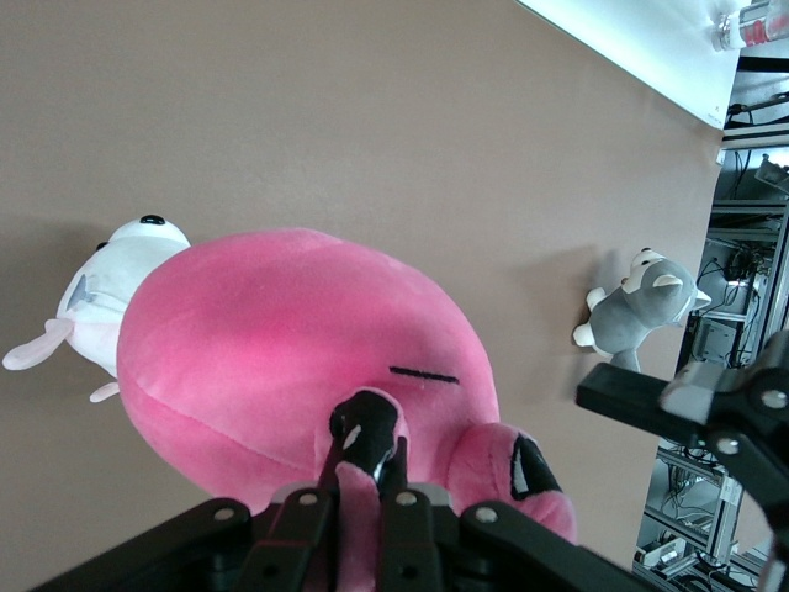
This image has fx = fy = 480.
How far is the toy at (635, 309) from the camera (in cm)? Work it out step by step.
Real span: about 19.1 cm
Endpoints: (595, 349), (680, 267)
Apparent span = sqrt((680 - 595)^2 + (349 - 267)^2) = 118 px
Depth = focal length * real span / apparent span = 480 * 19.1 / 118 = 77.7 cm
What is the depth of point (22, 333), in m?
0.413
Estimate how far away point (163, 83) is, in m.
0.439
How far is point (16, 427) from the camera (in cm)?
42.2
